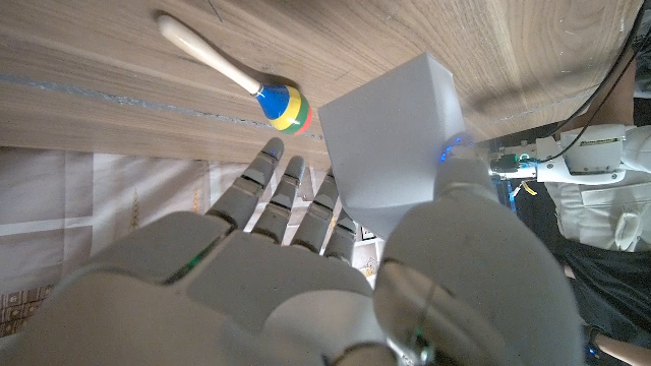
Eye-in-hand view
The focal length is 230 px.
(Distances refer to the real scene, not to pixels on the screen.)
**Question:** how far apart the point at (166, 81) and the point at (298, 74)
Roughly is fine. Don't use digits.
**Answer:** Fifteen centimetres

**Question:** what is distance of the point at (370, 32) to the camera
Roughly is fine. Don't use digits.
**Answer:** Twenty-three centimetres

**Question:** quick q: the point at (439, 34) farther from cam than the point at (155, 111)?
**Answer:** No

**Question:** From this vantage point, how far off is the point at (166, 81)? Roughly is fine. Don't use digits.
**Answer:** Twenty-seven centimetres

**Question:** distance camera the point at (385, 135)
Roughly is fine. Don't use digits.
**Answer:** Thirteen centimetres

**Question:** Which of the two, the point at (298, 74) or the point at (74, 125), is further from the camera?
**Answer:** The point at (74, 125)

